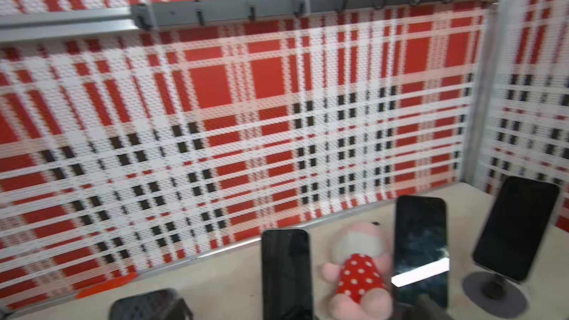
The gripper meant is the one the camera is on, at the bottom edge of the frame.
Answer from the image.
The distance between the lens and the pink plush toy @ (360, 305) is 34.6 cm.
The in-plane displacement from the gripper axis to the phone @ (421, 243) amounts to 18.0 cm right and 14.6 cm down.
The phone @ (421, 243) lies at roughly 34.3 cm from the camera.
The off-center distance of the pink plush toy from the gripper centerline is 9.3 cm right.
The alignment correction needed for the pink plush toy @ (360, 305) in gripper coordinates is 9.3 cm right and 22.3 cm down.
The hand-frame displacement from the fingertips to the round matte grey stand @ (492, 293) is 31.9 cm right, 24.5 cm down and 20.2 cm forward.
